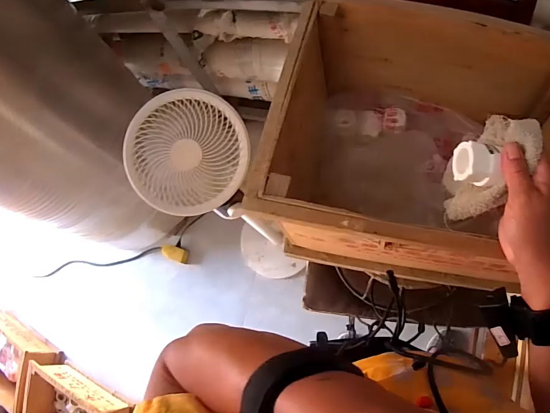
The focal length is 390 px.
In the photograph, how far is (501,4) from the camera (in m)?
0.530

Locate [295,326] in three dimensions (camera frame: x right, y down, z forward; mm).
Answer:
(64, 423, 1308)

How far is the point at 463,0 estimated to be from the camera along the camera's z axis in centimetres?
55.2

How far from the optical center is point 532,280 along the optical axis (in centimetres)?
27.8

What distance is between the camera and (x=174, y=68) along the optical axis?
1.252m

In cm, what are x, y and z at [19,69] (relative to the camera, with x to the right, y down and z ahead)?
(-63.5, -31.5, 73.9)

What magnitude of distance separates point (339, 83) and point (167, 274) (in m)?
1.084

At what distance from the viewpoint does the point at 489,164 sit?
0.986 feet

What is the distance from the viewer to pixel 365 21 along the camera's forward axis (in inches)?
18.58

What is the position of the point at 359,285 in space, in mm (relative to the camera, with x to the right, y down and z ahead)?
(190, 181, 853)

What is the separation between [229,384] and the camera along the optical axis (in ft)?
0.679

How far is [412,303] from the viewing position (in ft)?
2.647

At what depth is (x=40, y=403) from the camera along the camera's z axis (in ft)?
3.829
